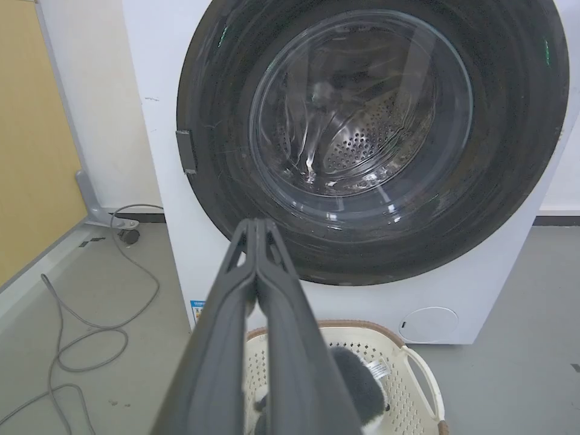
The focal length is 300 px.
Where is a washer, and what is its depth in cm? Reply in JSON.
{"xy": [355, 118], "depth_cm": 45.4}
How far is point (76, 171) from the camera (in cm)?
103.3
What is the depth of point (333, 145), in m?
0.480
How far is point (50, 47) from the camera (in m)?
0.886
